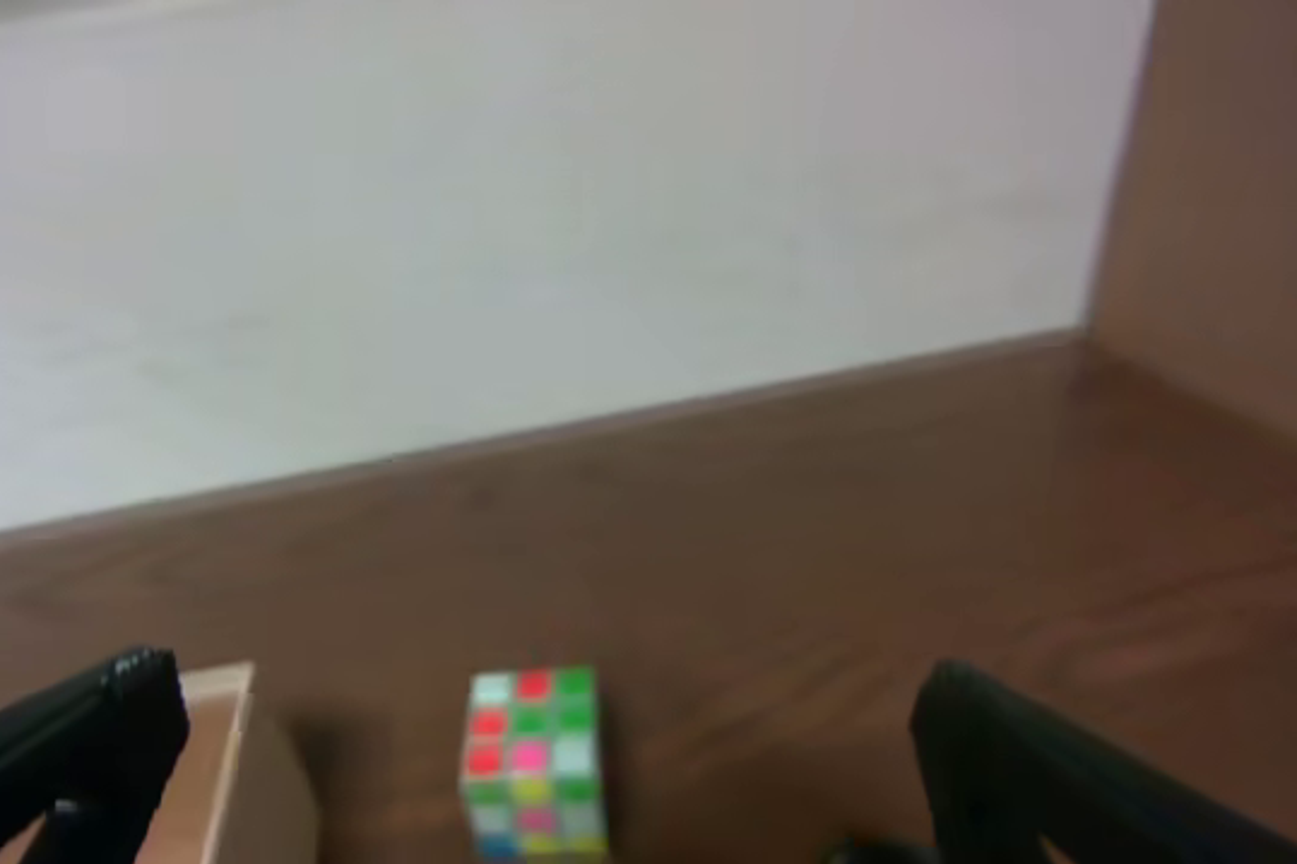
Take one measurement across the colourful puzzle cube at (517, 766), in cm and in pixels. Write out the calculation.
True span ≈ 5.6 cm
Opposite edges: (464, 769), (598, 762)
Span in the image = √((598 - 464)² + (769 - 762)²) = 134 px
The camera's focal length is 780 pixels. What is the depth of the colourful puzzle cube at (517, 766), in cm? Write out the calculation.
Distance = focal length × true span / span in the image = 780 × 5.6 / 134 = 32.6 cm
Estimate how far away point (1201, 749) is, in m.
0.342
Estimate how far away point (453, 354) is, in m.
0.622
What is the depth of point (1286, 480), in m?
0.486
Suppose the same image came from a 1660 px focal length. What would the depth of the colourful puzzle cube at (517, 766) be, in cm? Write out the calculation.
Distance = focal length × true span / span in the image = 1660 × 5.6 / 134 = 69.4 cm
